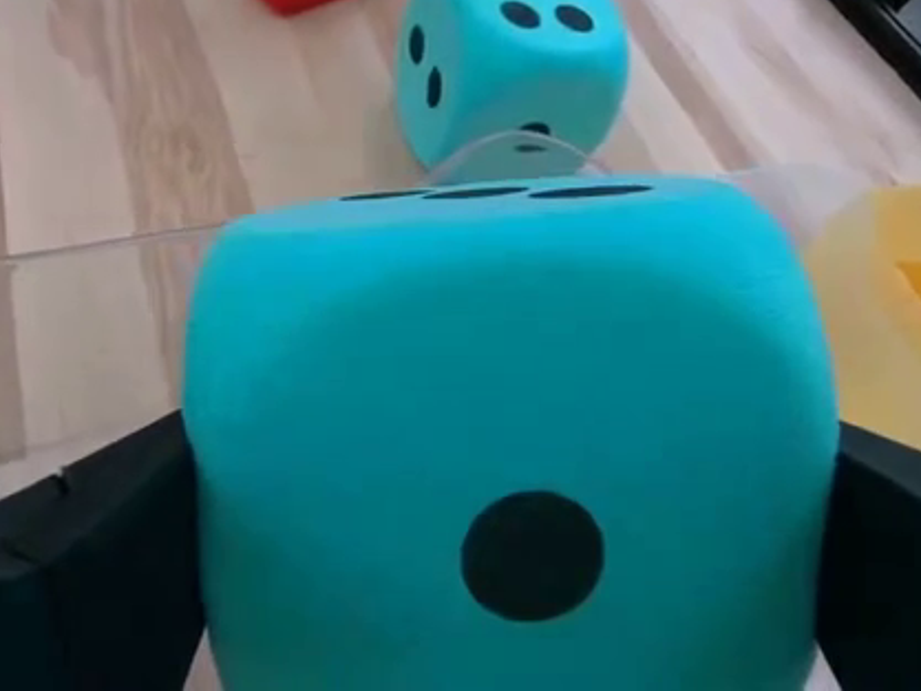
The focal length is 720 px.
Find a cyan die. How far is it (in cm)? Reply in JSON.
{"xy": [513, 40], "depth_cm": 27.8}
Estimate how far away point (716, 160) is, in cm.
40.6
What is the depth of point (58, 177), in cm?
27.9
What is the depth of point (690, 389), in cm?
7.7
